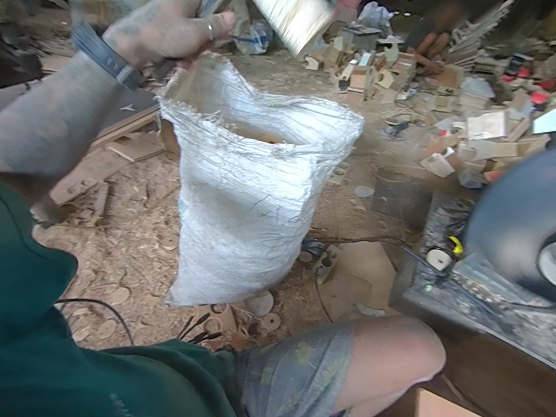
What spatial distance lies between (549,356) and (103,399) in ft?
2.542

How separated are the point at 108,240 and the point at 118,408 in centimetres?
104.3

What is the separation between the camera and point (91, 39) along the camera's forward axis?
0.861 ft

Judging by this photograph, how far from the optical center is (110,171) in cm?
134.7

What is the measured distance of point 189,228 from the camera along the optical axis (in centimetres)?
67.5

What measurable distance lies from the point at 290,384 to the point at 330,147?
1.307 ft

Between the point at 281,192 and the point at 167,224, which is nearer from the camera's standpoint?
the point at 281,192

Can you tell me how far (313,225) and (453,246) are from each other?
58.2 cm

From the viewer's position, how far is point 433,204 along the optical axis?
0.781 metres

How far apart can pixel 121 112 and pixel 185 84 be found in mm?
486

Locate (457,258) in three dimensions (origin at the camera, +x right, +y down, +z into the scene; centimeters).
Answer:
(45.2, 12.7, 63.7)

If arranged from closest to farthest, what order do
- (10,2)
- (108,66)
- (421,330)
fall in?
1. (108,66)
2. (421,330)
3. (10,2)

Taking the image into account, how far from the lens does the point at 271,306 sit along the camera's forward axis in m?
0.854

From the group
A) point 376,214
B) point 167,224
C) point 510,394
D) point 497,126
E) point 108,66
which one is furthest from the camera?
point 497,126

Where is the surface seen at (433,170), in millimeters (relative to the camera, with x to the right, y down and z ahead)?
(957, -237, 1554)

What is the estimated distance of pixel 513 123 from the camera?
1.480m

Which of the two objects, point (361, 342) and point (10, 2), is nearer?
point (361, 342)

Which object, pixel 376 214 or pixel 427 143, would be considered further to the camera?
pixel 427 143

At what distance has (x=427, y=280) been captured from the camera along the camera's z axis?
1.955 feet

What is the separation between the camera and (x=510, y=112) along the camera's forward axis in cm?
150.2

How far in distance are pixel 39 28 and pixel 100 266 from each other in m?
0.791

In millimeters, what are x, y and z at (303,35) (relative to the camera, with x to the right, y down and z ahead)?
(31, -209, 306)

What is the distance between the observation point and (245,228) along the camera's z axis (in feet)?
1.763
